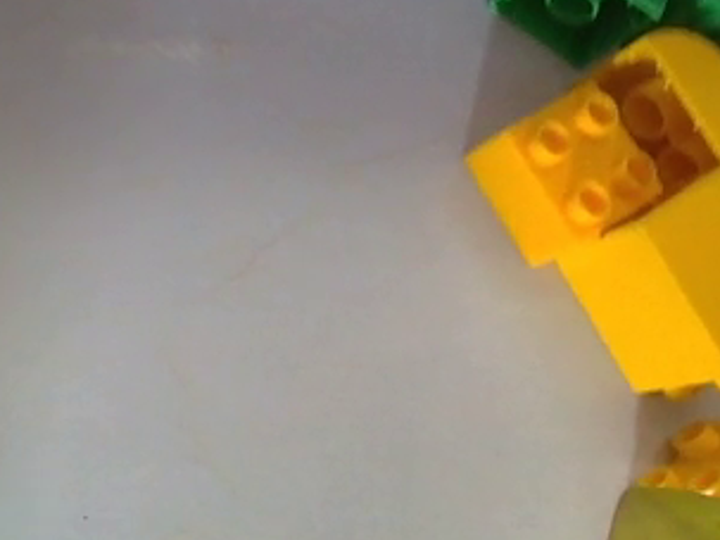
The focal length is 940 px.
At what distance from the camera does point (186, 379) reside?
194 mm

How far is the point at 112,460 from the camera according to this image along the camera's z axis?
18.4 centimetres

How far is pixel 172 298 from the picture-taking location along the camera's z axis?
19.7 cm

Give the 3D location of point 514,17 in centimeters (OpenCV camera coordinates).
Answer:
(4.0, -6.6, 24.8)

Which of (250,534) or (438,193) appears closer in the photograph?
(250,534)

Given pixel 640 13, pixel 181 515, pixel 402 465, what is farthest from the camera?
pixel 640 13

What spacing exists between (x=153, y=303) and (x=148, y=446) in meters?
0.029

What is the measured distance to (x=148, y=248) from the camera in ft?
0.646

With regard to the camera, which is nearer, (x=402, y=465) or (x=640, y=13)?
(x=402, y=465)

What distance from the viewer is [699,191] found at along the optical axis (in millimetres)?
219

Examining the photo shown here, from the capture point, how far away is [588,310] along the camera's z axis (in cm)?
23.3

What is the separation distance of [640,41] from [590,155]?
3.0 cm

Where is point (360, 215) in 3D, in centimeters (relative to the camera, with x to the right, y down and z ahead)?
(0.0, -1.3, 21.9)

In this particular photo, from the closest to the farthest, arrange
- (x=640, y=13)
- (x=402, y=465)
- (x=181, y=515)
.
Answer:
1. (x=181, y=515)
2. (x=402, y=465)
3. (x=640, y=13)

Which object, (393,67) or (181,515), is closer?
(181,515)

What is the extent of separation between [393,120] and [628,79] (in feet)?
0.182

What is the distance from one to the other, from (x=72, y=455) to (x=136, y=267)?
4.1 centimetres

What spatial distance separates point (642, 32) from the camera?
0.247m

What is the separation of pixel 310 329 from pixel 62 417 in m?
0.057

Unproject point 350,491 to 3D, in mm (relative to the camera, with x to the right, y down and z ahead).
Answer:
(-3, 46, 204)

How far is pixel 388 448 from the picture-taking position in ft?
0.687

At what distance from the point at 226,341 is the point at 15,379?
45mm

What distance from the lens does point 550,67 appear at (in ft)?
0.826
